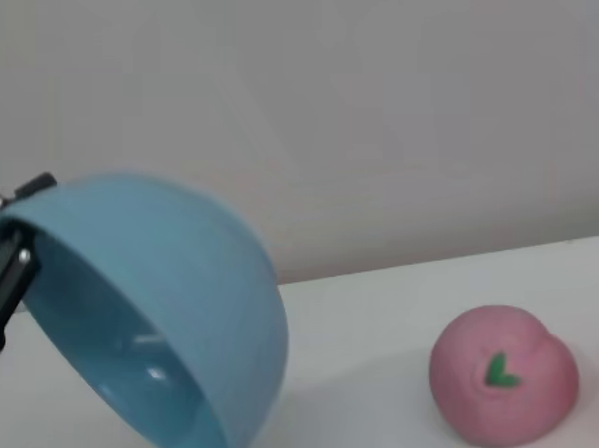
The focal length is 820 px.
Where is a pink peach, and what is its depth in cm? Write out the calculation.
Location: (503, 375)
Endpoints: (451, 425), (547, 330)
Size in the image = √((547 - 451)² + (425 - 330)²) = 135 px
Actual size ≈ 6.1 cm
Distance = focal length × actual size / size in the image = 820 × 6.1 / 135 = 37.1 cm
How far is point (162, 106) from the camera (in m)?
0.59
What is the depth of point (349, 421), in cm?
44.7
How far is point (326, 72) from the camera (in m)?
0.51
